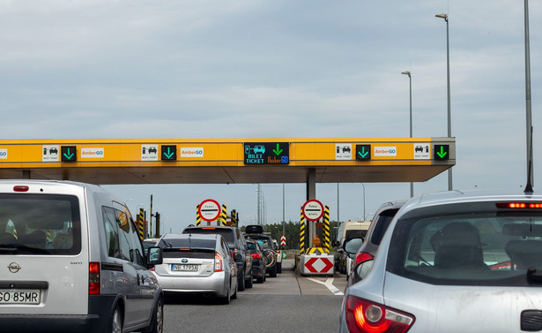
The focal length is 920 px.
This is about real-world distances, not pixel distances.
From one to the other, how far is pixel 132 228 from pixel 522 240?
6477 mm

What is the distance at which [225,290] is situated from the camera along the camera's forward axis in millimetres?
17328

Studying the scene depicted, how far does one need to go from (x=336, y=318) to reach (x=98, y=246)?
6960 millimetres

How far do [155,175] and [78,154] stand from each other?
554 cm

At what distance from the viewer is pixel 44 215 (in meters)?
8.30

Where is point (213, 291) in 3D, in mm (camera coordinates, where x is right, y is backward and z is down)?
(-1065, -17141, 2327)

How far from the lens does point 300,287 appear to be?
25125 mm

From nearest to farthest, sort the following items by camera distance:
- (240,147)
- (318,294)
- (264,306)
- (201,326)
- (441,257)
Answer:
1. (441,257)
2. (201,326)
3. (264,306)
4. (318,294)
5. (240,147)

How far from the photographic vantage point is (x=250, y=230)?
43531 mm

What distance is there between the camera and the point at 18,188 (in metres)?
8.37

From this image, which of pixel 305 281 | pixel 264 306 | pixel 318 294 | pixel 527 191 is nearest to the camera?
pixel 527 191

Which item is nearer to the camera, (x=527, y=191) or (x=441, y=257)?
(x=441, y=257)

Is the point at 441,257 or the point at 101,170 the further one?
the point at 101,170

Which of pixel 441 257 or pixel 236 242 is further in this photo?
pixel 236 242

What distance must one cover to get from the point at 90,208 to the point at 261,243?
89.0ft

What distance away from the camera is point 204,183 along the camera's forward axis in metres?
46.8

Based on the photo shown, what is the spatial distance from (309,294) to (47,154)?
18105 mm

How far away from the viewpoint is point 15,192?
8344mm

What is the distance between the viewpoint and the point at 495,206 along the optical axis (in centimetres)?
474

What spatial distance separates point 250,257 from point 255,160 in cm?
1173

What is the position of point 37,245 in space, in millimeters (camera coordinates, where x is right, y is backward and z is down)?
(-2072, -8180, 696)

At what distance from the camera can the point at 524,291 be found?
14.0 feet

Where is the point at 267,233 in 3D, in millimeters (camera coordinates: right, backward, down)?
(-155, -40531, 2945)
